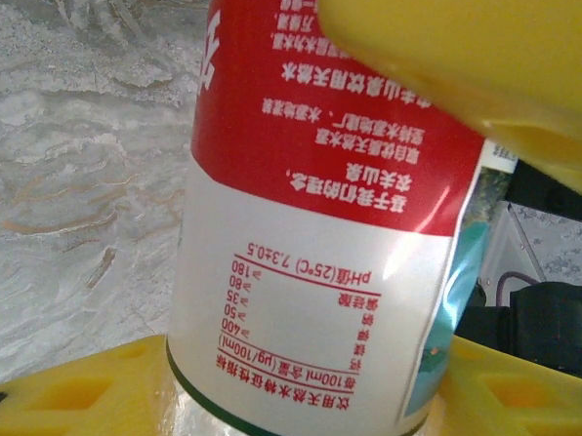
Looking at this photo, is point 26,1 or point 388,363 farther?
point 26,1

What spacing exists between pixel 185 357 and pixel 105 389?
0.02 m

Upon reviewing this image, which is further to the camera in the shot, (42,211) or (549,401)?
(42,211)

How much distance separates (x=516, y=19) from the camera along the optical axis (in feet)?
0.10

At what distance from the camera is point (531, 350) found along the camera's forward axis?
1.031 feet

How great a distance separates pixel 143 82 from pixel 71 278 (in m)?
0.13

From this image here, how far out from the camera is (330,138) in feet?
0.16

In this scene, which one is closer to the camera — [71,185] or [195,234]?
[195,234]

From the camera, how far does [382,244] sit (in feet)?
0.17

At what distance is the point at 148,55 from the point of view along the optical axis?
249mm

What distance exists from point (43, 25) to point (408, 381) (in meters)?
0.25

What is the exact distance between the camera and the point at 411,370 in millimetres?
59

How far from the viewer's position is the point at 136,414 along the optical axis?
0.07 metres

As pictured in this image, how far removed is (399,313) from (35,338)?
0.19 m

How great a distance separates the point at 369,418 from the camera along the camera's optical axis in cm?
5.9

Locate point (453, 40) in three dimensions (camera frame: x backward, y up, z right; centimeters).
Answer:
(-3.4, 1.6, 1.5)

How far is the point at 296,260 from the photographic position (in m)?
0.05

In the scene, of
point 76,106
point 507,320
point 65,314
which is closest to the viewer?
point 65,314

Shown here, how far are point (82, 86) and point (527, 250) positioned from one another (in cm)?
67.6

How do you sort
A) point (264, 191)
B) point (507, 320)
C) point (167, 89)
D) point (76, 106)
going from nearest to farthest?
point (264, 191), point (76, 106), point (167, 89), point (507, 320)

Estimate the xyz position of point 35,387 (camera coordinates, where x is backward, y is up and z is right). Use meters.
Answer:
(-0.066, -0.029, -0.044)

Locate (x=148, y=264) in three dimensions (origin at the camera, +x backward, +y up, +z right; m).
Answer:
(-0.223, -0.027, -0.083)

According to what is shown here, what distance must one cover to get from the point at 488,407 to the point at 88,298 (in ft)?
0.64
